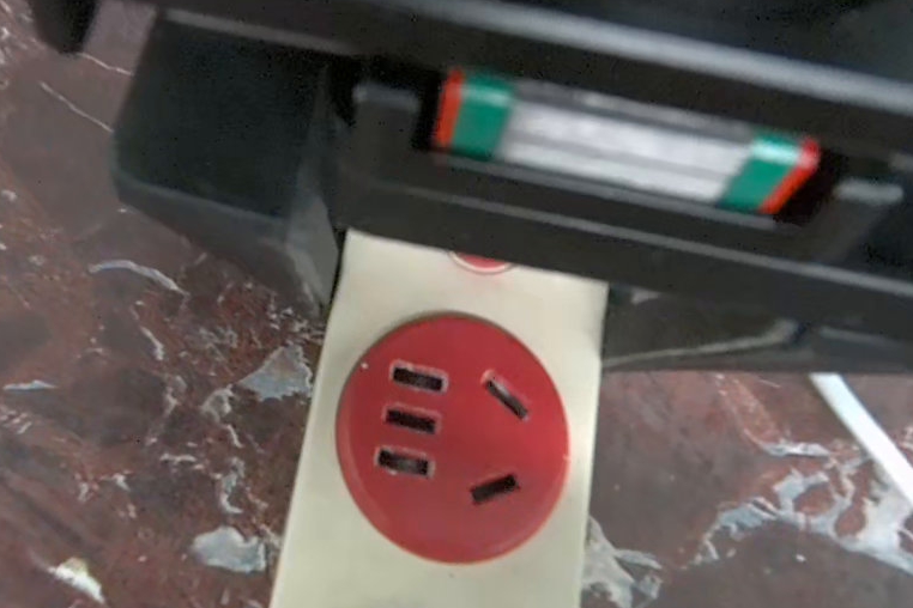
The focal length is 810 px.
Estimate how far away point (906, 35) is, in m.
0.061
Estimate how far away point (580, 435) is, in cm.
12.4
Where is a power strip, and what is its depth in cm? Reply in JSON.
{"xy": [350, 581], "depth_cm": 11.6}
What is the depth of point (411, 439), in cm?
12.0
